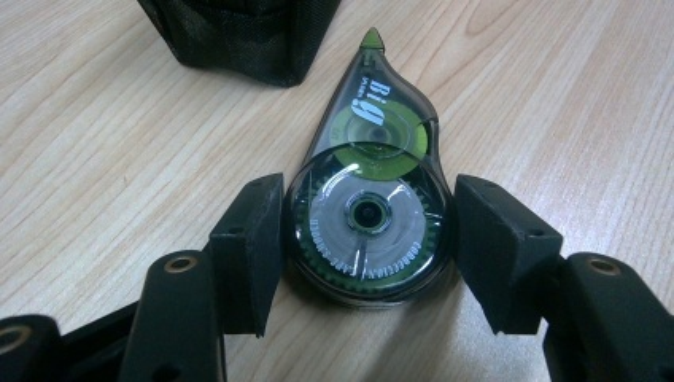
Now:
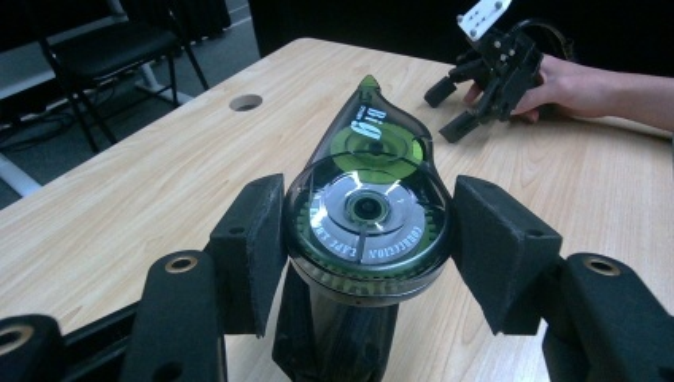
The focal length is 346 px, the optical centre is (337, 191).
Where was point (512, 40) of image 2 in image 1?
moved
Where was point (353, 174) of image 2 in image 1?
moved
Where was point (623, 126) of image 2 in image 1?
out of view
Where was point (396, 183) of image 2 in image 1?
moved
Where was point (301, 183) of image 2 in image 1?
moved
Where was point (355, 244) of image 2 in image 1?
moved
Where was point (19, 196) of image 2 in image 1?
out of view
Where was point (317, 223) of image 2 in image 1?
moved
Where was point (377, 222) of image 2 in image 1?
moved
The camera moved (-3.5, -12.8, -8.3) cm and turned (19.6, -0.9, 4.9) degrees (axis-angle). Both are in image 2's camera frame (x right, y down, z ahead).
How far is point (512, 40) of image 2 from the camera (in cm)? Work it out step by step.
Match in image 1: it moved, so can't triangulate
Depth by eye ≈ 35.5 cm
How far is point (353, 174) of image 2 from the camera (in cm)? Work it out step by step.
Match in image 1: it moved, so can't triangulate
Depth by eye ≈ 10.2 cm
